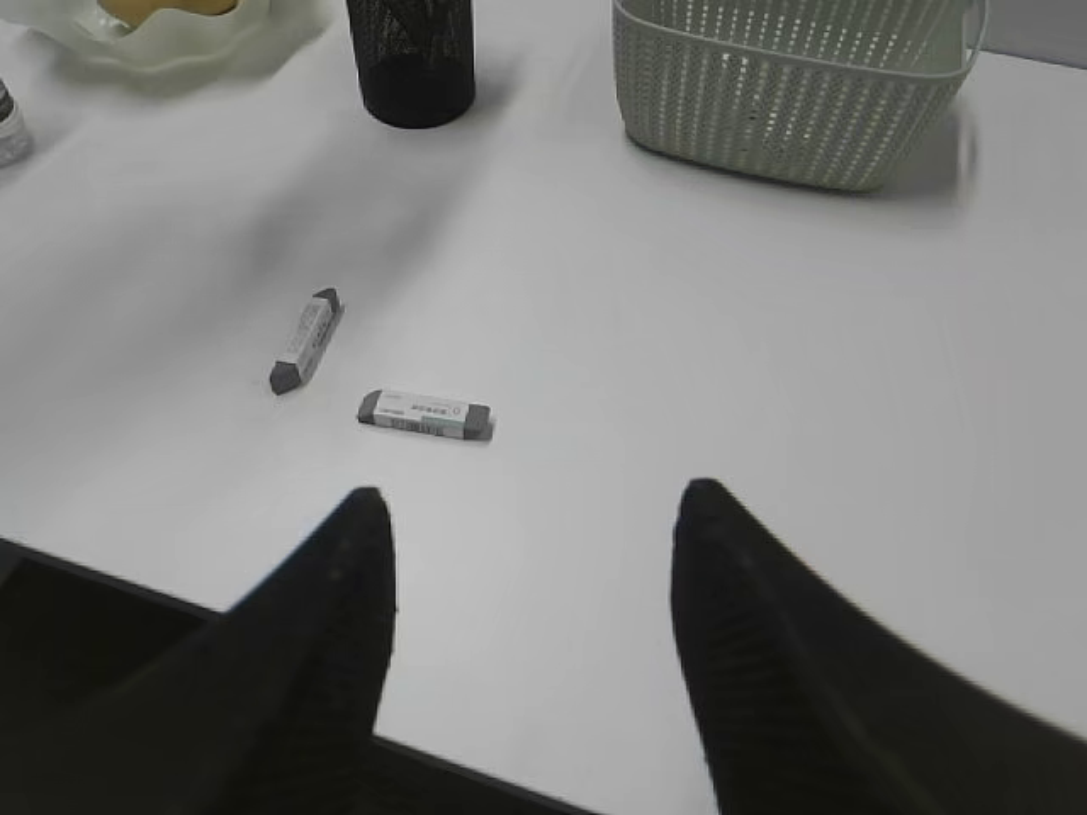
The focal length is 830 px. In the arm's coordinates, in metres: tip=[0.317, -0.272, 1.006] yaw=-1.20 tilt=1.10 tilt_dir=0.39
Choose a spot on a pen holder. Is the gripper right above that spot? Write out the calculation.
Pen holder: at (410, 58)
Spot straight below the gripper: below the picture
Offset right in the picture ≈ -0.074 m
Offset up in the picture ≈ 0.405 m
Picture right, in the arm's axes = (cos(yaw), sin(yaw)) = (cos(-1.20), sin(-1.20)) = (0.362, -0.932)
Picture up, in the arm's axes = (-sin(yaw), cos(yaw)) = (0.932, 0.362)
Move = offset right * picture right + offset up * picture up = -0.074 * (0.362, -0.932) + 0.405 * (0.932, 0.362) = (0.351, 0.216) m
Goal = tip + move = (0.317, -0.272) + (0.351, 0.216) = (0.668, -0.056) m
Length of the move = sqrt(0.351^2 + 0.216^2) = 0.412 m
Lined up (within 0.02 m)? 0.412 >= 0.02, so no
